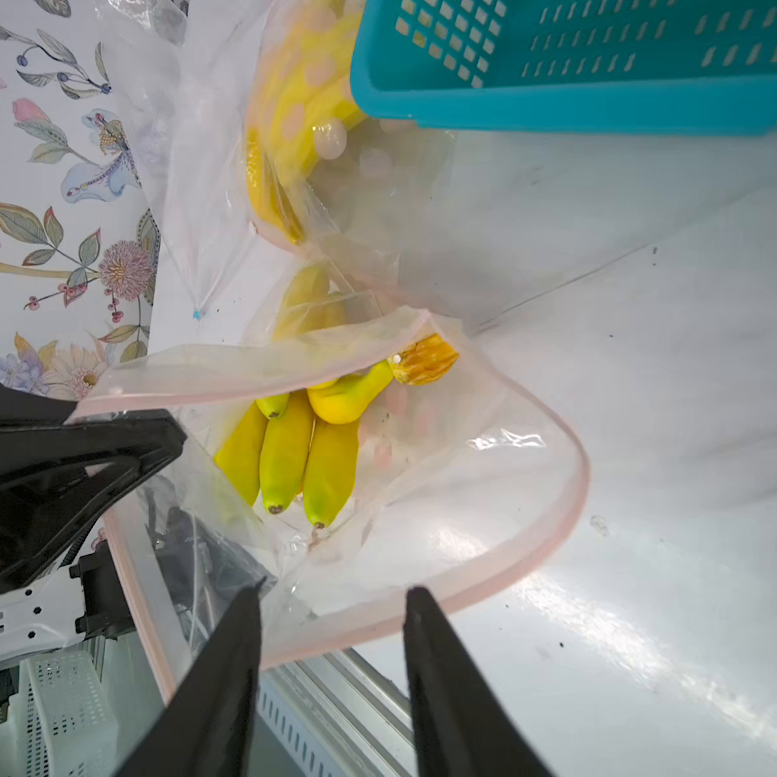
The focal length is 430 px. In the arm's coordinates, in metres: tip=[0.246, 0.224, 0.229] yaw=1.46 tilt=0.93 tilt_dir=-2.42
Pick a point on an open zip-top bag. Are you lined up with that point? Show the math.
Open zip-top bag: at (497, 512)
Spot straight below the gripper: (601, 500)
Gap right in the picture ≈ -0.060 m
Gap up in the picture ≈ -0.015 m
Picture right, in the arm's axes = (cos(yaw), sin(yaw)) = (cos(1.46), sin(1.46)) = (0.111, 0.994)
Picture up, in the arm's axes = (-sin(yaw), cos(yaw)) = (-0.994, 0.111)
Move = gap right × picture right + gap up × picture up = -0.060 × (0.111, 0.994) + (-0.015) × (-0.994, 0.111) = (0.008, -0.061) m
Goal = tip + move = (0.246, 0.224) + (0.008, -0.061) = (0.254, 0.163) m
Length of the move = √(0.008² + (-0.061)²) = 0.062 m
Lined up (within 0.02 m)? 0.062 ≥ 0.02, so no
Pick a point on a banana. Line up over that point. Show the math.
Banana: at (329, 465)
Spot straight below the gripper: (601, 500)
Gap right in the picture ≈ -0.116 m
Gap up in the picture ≈ 0.016 m
Picture right, in the arm's axes = (cos(yaw), sin(yaw)) = (cos(1.46), sin(1.46)) = (0.111, 0.994)
Picture up, in the arm's axes = (-sin(yaw), cos(yaw)) = (-0.994, 0.111)
Move = gap right × picture right + gap up × picture up = -0.116 × (0.111, 0.994) + 0.016 × (-0.994, 0.111) = (-0.029, -0.114) m
Goal = tip + move = (0.246, 0.224) + (-0.029, -0.114) = (0.217, 0.110) m
Length of the move = √((-0.029)² + (-0.114)²) = 0.118 m
Lined up already (within 0.02 m)? 0.118 ≥ 0.02, so no
